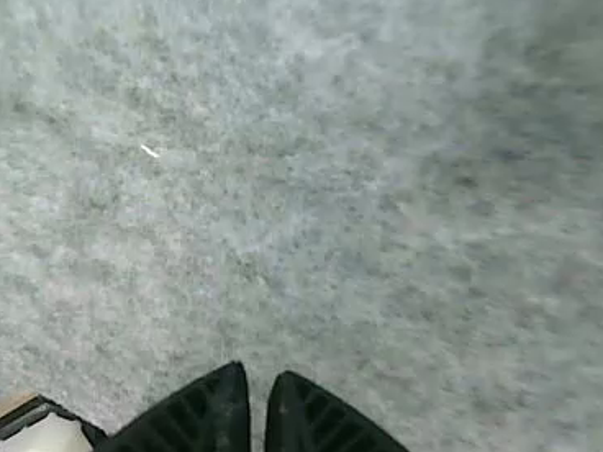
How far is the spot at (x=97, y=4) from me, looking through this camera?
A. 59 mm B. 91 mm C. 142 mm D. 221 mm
C
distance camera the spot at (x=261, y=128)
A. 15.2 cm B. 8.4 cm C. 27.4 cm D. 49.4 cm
A
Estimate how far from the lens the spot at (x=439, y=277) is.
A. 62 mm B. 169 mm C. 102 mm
B
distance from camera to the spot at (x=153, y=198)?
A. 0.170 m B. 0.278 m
A
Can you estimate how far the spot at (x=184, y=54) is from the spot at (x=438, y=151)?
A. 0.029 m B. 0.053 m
B
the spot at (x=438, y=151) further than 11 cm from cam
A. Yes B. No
A
